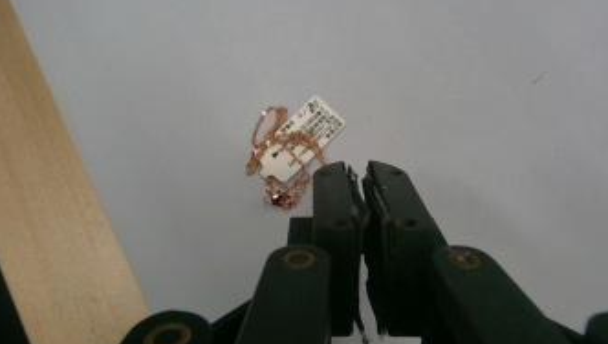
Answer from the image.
**Question:** What's the range from the camera to the spot at pixel (553,44) in cm?
**Answer:** 13.4 centimetres

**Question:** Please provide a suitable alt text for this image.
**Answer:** A dark robotic gripper is positioned near a tangled, copper-coloured chain with a printed white tag on a pale surface.

**Question:** how far is the white printed tag at (306,129) from the spot at pixel (574,207) in real life
(Unit: cm)
**Answer:** 9.1 centimetres

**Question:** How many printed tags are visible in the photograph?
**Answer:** One tag

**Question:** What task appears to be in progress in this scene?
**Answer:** The gripper appears to be approaching a small item on the surface, possibly in order to pick it up.

